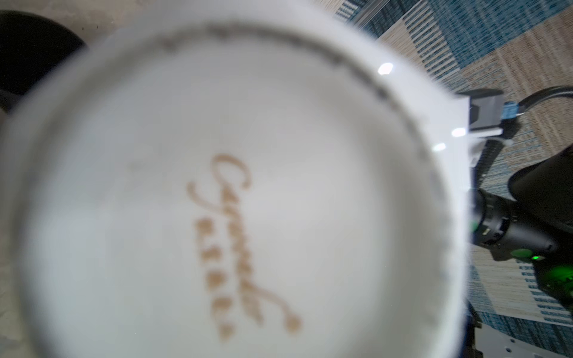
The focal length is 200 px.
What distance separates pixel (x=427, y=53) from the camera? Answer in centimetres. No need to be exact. Approximately 57cm
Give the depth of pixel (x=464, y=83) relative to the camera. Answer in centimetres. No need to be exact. Approximately 52cm
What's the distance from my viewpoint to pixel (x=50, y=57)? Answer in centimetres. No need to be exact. Approximately 21cm
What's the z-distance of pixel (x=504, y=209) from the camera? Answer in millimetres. Approximately 211mm
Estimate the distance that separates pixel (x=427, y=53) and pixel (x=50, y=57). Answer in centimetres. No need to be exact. Approximately 78cm
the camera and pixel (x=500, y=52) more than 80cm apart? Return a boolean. False
